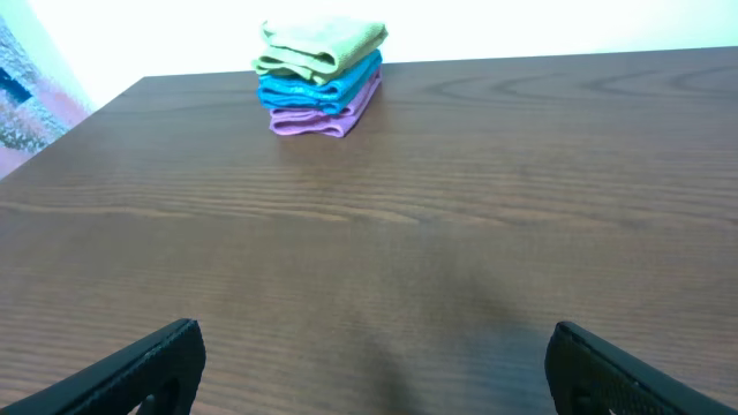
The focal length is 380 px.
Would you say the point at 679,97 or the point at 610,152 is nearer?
the point at 610,152

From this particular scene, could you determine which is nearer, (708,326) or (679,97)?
(708,326)

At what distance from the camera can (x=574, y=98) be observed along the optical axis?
1.467ft

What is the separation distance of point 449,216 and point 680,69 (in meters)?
0.399

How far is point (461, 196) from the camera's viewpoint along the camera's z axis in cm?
34.2

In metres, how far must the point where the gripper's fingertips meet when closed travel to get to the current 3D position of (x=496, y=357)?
0.168

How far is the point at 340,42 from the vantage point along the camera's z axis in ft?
1.352

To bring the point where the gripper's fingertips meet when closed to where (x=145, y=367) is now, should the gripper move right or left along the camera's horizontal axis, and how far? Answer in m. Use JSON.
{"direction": "left", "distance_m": 0.044}

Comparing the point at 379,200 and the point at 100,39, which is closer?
the point at 379,200

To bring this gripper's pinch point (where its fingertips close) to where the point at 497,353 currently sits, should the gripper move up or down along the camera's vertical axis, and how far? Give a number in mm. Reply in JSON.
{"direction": "down", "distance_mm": 57}

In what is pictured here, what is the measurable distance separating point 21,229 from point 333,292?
0.350m

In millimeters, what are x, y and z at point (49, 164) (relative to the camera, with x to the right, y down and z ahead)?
(-416, -57, 477)

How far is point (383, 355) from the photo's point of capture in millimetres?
241

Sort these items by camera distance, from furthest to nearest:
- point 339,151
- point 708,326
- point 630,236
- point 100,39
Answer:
point 100,39 > point 339,151 > point 630,236 > point 708,326

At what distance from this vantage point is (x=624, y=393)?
6.7 cm

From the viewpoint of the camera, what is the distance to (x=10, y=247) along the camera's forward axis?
363mm

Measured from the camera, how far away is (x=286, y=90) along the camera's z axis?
1.390 ft

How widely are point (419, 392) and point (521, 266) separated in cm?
12.1

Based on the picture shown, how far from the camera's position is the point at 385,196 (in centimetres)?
35.4

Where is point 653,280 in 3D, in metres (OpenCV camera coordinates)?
(0.196, 0.050, 0.258)

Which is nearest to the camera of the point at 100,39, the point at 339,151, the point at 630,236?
the point at 630,236

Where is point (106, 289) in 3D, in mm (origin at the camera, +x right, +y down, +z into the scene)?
(-221, 68, 309)

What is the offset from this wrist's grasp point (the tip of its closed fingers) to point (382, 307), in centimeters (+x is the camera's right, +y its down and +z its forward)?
(0.8, 3.7, 17.2)

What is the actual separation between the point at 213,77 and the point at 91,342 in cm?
48.2

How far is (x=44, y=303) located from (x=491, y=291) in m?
0.358

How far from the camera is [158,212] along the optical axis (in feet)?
1.234

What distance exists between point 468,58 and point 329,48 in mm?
273
